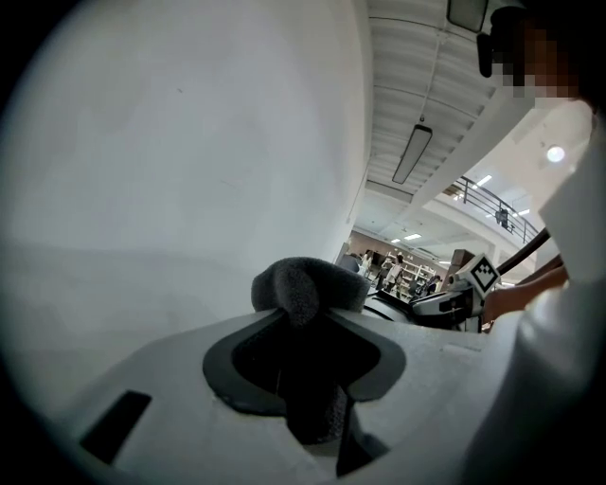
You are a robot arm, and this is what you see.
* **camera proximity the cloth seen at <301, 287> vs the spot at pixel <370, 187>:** The cloth seen at <301, 287>.
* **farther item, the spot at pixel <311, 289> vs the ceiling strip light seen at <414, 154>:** The ceiling strip light seen at <414, 154>.
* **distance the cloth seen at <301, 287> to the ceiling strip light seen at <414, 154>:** 1.9 m.
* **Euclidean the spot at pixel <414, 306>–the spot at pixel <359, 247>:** 6.1 m.
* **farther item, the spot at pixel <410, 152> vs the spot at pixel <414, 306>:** The spot at pixel <410, 152>.
